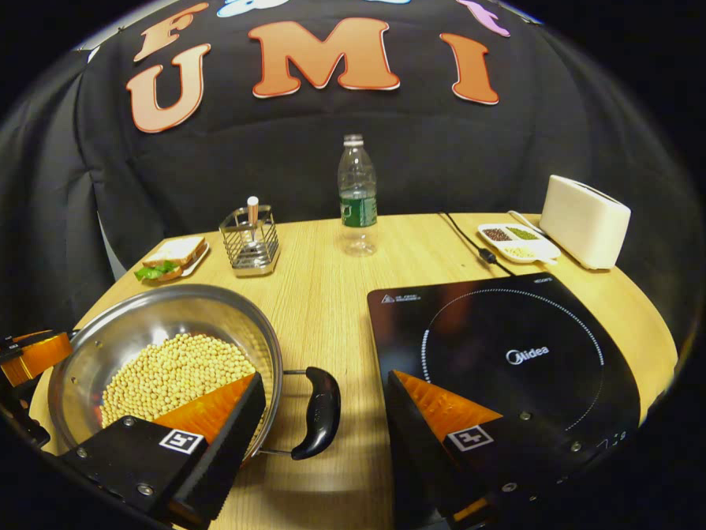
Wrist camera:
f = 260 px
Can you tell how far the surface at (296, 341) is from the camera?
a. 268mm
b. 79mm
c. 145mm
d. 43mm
a.

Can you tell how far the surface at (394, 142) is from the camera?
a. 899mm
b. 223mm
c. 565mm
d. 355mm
c.

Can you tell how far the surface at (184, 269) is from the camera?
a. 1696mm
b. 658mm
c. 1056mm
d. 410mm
d.

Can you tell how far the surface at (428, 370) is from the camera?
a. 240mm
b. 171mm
b.

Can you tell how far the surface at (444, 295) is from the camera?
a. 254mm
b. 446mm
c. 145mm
a.

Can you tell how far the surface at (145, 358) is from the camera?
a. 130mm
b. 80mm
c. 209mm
c.

